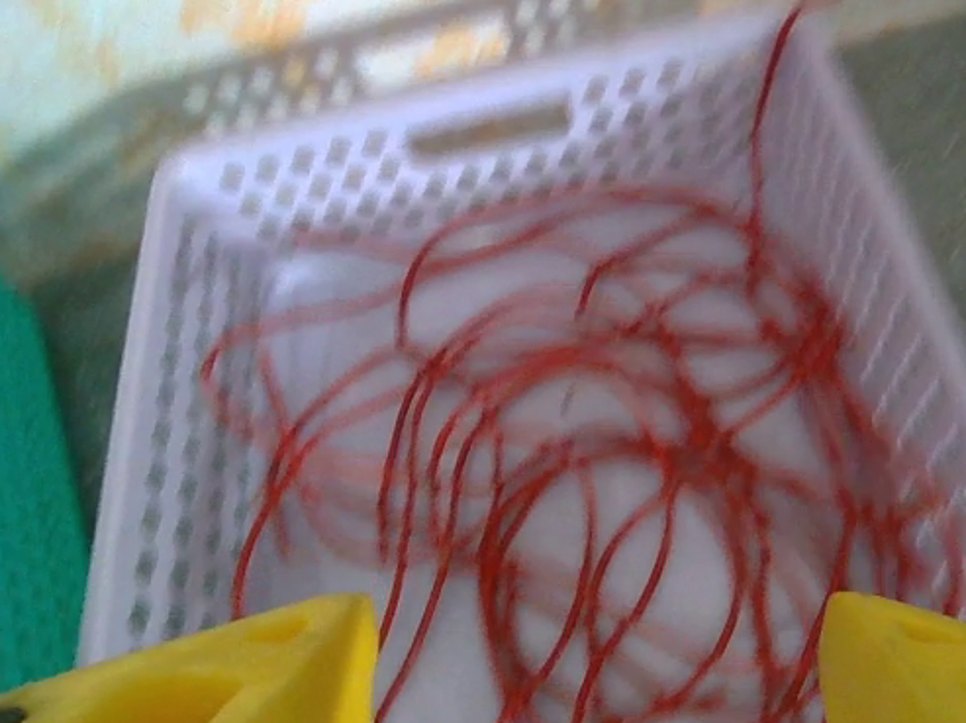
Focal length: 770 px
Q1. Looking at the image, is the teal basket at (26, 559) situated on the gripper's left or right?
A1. left

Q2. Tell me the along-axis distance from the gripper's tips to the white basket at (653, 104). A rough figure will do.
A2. 25 cm

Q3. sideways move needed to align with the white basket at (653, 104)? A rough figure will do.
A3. right 2 cm

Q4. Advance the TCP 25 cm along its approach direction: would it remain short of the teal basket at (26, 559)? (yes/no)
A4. no

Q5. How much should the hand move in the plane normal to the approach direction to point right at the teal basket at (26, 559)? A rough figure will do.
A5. left 20 cm; down 11 cm

